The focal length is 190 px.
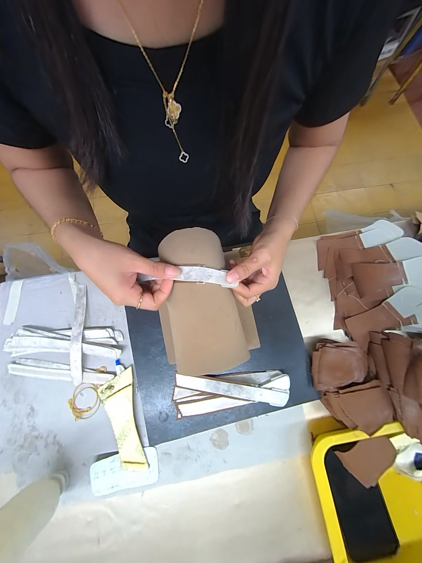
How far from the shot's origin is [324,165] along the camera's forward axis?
1.041 feet

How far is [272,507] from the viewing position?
0.319m

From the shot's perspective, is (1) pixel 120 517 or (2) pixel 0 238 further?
(2) pixel 0 238

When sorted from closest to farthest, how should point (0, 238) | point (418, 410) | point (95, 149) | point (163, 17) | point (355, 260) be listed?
point (163, 17)
point (95, 149)
point (418, 410)
point (355, 260)
point (0, 238)

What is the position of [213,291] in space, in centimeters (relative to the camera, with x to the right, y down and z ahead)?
(0.3, 1.2, 24.4)

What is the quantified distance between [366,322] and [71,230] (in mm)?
496

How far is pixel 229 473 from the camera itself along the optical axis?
1.071ft

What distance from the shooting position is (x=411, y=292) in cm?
34.3

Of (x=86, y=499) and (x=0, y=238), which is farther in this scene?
(x=0, y=238)

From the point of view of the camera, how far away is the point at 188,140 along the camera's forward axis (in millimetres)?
193

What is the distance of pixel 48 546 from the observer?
296 millimetres

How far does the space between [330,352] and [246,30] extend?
1.310ft

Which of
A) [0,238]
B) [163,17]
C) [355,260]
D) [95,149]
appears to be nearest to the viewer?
[163,17]

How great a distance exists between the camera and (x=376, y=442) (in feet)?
1.061

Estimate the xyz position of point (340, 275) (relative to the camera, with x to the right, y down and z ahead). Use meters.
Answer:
(0.260, -0.012, 0.388)

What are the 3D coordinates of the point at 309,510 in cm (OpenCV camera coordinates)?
(16.0, 37.2, 31.4)

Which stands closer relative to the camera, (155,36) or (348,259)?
(155,36)

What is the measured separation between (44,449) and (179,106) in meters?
0.529

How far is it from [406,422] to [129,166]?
1.721ft

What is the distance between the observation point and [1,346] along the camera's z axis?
348 millimetres

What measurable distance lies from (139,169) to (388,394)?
19.37 inches

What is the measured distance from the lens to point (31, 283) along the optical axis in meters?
0.382

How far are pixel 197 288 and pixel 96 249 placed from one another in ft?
0.395
